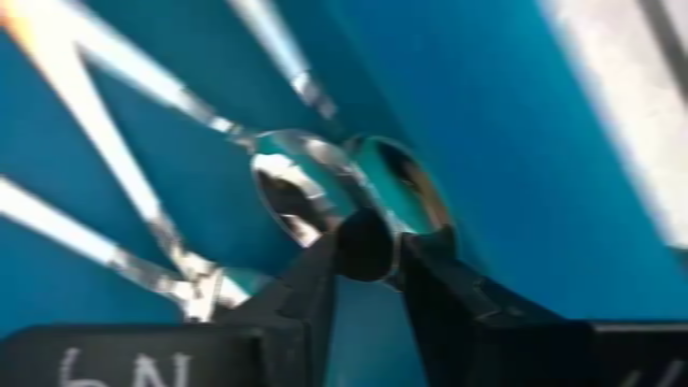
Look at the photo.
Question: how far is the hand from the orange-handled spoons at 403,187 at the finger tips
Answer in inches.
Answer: 0.8 inches.

